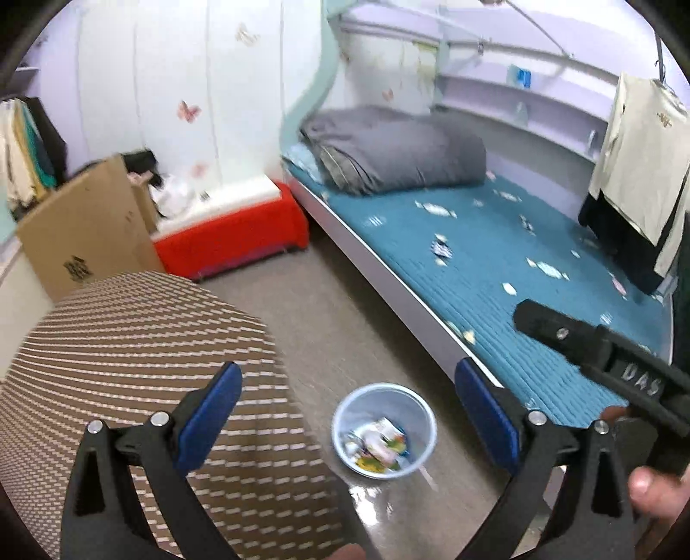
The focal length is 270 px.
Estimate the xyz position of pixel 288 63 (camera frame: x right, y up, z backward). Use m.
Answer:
(-0.319, 1.224, -1.030)

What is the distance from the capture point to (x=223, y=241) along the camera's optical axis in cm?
118.8

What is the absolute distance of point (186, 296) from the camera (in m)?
0.26

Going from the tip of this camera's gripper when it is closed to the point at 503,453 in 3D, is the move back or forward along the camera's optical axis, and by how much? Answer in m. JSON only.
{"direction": "back", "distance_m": 0.070}

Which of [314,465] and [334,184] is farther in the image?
[334,184]

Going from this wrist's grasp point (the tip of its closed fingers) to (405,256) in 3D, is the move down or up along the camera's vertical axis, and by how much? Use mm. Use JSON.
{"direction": "up", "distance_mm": 124}

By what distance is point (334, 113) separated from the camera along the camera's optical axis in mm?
1213

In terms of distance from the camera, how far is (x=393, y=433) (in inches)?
28.95

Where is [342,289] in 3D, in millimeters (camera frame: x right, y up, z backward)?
(-24, -11, -1278)

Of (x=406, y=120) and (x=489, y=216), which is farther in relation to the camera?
(x=406, y=120)

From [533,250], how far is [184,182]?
171.3 cm

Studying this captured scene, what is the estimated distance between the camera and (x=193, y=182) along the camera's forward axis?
4.028ft

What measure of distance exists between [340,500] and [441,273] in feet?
2.15

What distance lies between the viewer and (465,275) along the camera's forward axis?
2.303ft

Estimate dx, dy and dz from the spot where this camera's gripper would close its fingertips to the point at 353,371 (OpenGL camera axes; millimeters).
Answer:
(25, -280, -827)

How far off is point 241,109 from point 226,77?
0.714 feet

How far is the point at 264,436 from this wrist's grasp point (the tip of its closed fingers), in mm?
93

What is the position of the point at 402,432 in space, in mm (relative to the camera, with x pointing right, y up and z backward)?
(173, -454, -730)

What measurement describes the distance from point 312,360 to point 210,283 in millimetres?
750

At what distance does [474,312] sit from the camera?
0.60 metres

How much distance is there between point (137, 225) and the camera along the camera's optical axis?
793 millimetres

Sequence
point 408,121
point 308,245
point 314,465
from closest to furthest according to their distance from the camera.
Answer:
point 314,465, point 408,121, point 308,245

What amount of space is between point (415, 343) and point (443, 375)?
0.583 ft

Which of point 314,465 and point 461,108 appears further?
point 461,108

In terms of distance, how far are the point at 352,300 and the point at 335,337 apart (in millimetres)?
220

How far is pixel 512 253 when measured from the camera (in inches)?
30.92

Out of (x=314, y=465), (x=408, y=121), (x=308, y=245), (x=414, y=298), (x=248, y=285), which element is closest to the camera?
(x=314, y=465)
